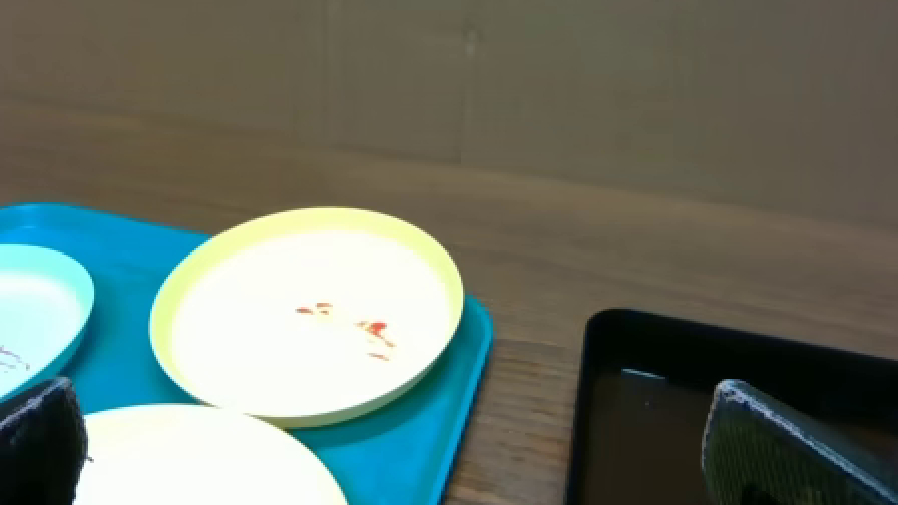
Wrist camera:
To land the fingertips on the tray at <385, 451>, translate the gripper 4 millimeters left, 184 millimeters down and 161 millimeters forward.
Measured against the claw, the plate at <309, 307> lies left.
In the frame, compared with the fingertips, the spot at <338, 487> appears lower.
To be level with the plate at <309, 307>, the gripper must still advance 263 millimeters.
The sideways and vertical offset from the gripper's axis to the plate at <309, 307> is 53 millimeters left and 172 millimeters down.
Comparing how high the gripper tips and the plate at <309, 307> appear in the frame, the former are lower.
